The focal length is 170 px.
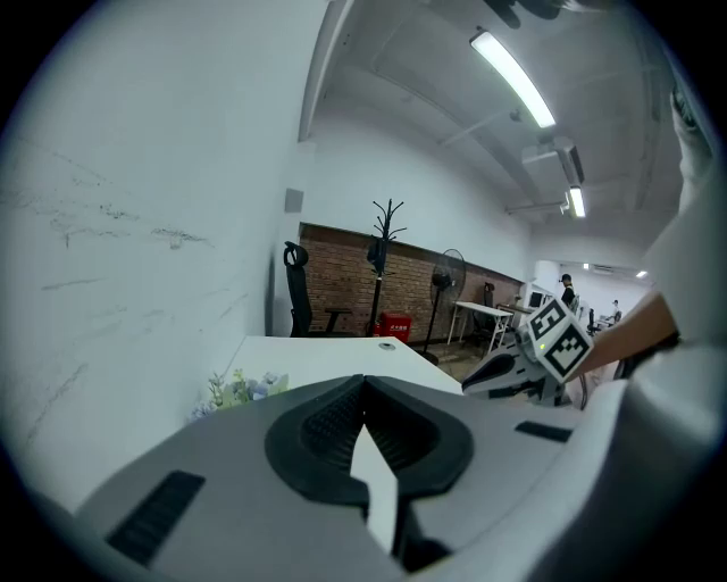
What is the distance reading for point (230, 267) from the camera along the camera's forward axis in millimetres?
371

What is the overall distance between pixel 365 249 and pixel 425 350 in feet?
5.19

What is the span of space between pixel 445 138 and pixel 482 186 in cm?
120.5

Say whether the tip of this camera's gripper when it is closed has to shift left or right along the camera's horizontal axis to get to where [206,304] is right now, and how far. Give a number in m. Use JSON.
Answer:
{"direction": "left", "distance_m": 0.306}

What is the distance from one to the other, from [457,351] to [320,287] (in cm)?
234.9

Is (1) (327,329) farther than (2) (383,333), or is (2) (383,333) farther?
(2) (383,333)

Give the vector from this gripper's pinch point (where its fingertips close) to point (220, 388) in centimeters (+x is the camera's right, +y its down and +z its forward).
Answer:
(-21.8, 9.0, 7.8)

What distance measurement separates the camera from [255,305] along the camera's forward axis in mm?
697

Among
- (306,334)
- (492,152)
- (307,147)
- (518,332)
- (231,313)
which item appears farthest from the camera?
(492,152)

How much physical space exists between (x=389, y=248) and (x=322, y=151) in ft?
4.59

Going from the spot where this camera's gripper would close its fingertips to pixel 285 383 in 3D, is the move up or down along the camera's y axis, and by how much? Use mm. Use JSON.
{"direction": "down", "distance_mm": 99}

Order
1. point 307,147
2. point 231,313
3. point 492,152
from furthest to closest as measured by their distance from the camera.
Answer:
point 492,152, point 307,147, point 231,313

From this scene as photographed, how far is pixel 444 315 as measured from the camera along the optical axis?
275.3 centimetres

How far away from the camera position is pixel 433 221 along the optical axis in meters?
2.23

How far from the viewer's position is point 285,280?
1586 mm

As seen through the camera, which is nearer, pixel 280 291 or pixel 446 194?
pixel 280 291

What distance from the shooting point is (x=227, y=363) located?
0.35m

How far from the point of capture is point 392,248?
87.19 inches

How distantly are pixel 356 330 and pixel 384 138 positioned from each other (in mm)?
2535

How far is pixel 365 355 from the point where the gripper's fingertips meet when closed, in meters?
0.49

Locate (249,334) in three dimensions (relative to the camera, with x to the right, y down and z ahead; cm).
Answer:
(-45.0, 17.3, 59.0)

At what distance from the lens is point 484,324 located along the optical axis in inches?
108.90

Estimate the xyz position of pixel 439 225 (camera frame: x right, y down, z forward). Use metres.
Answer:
(1.085, -0.944, 2.288)

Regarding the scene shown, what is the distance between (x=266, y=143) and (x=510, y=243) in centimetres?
468.9

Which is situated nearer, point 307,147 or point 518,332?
point 518,332

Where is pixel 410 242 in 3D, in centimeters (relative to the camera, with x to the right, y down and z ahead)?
(60.6, -62.7, 215.4)

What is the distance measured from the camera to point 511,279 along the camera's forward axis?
3606 mm
